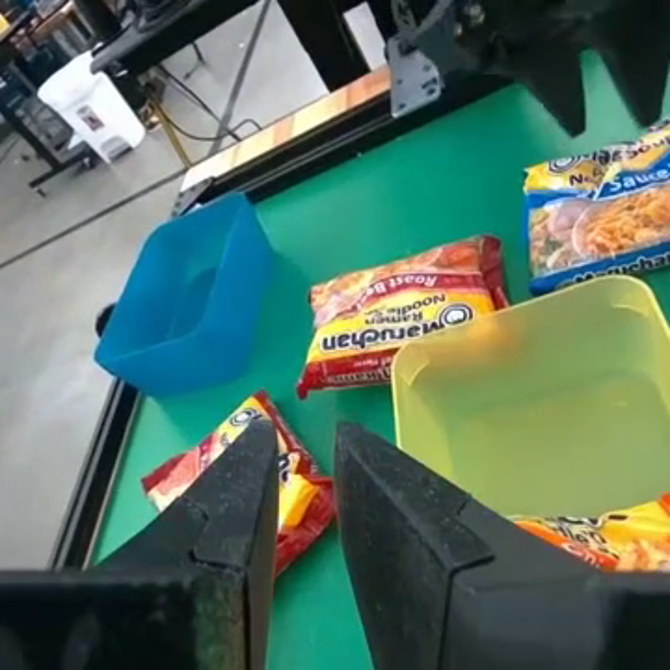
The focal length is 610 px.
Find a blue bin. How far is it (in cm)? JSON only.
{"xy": [177, 341], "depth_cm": 47.3}
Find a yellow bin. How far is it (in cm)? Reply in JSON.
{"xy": [553, 412], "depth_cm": 32.9}
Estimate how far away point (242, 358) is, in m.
0.512
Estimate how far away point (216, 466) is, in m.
0.085
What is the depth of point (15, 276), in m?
3.699
